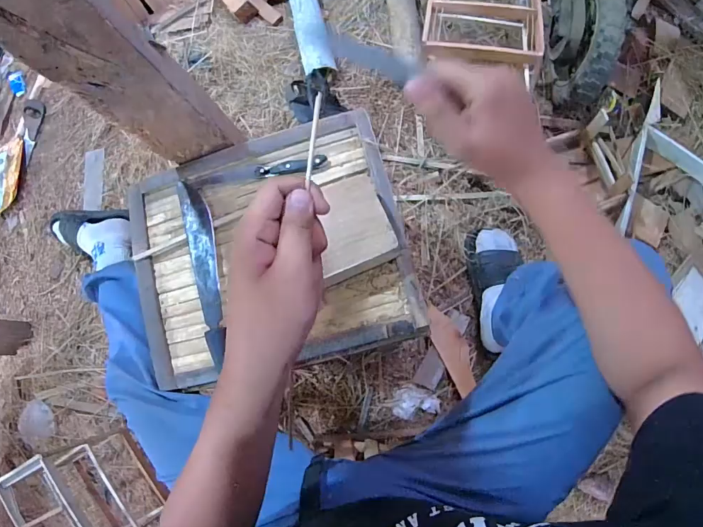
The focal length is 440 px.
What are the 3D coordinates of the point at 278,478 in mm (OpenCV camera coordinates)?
(-95, 289, 524)

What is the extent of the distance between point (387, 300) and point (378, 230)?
101mm

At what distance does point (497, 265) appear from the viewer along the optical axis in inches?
34.16

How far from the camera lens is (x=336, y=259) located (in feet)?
1.753

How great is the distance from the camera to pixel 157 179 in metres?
0.648

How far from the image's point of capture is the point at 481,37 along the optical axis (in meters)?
1.014

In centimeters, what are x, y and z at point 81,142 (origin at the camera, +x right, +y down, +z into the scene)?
(-83.6, -35.4, 111.8)

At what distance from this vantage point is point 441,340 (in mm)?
866

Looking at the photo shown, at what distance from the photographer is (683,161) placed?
0.809m

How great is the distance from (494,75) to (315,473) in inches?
18.62

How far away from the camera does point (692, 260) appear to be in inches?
32.97

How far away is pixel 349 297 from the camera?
23.09 inches

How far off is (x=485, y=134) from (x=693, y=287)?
35.48 inches

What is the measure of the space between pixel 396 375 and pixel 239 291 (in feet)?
2.182

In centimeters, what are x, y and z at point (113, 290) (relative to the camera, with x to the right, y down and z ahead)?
(-48.5, 6.5, 79.7)

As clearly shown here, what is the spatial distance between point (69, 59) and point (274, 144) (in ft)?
1.119

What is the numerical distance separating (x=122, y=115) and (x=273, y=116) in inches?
23.56

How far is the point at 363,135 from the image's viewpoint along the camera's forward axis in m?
0.615
